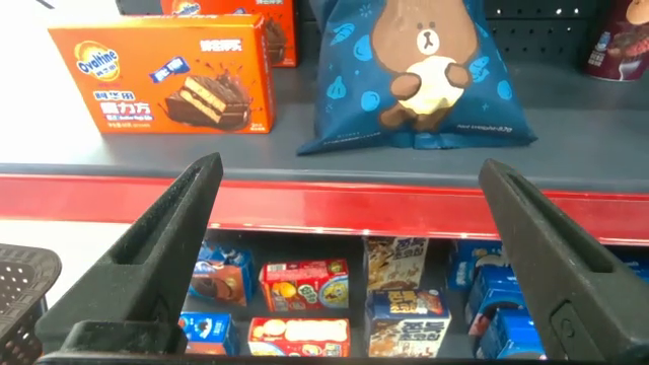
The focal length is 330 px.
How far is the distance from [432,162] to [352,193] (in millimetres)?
77

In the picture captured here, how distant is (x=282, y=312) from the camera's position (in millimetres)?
629

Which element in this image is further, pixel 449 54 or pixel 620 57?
pixel 620 57

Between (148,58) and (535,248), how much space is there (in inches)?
12.17

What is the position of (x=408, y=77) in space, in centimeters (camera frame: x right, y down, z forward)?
(6.3, -8.2, 25.2)

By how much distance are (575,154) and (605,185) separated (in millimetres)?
41

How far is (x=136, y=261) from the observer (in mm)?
80

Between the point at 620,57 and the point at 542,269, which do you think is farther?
the point at 620,57

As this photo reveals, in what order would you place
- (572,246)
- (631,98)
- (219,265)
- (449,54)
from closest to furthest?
1. (572,246)
2. (449,54)
3. (631,98)
4. (219,265)

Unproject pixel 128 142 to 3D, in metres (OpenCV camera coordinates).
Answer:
(-0.194, -0.042, 0.323)

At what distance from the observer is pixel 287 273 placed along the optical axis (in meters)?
0.605

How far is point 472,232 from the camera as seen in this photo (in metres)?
0.267

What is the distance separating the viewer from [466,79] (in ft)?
0.841

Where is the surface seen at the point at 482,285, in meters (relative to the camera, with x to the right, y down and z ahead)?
(0.258, 0.165, 0.545)

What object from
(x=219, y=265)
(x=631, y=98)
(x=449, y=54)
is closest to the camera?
(x=449, y=54)

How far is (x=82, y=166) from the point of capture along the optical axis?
0.955ft

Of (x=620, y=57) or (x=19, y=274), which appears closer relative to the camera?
(x=19, y=274)

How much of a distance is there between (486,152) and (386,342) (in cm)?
33.2

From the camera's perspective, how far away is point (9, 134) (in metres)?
0.332

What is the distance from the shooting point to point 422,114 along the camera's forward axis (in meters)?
0.268

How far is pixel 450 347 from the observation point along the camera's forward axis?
1.874 ft

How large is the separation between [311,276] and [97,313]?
551 mm

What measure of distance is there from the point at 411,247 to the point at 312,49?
369 millimetres
